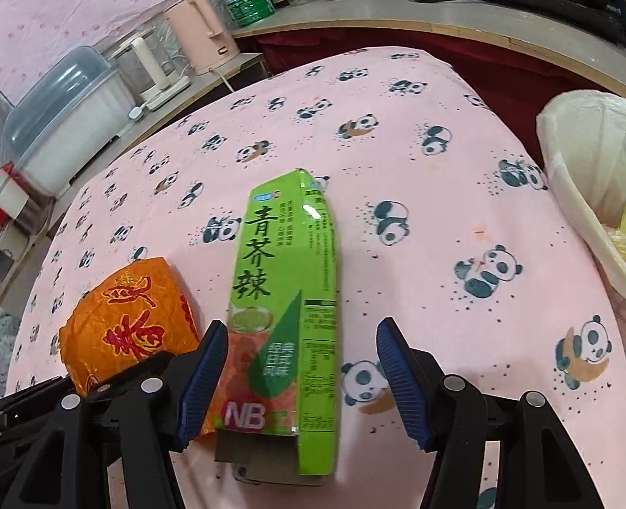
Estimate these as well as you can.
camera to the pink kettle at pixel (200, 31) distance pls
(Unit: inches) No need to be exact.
~23 in.
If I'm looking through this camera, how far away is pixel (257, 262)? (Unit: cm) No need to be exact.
~16 cm.
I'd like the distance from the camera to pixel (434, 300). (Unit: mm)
~134 mm.
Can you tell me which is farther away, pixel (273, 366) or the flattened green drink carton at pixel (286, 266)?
The flattened green drink carton at pixel (286, 266).
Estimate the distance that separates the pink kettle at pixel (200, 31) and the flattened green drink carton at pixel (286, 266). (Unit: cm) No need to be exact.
~78 cm.
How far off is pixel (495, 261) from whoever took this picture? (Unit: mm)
~131 mm.
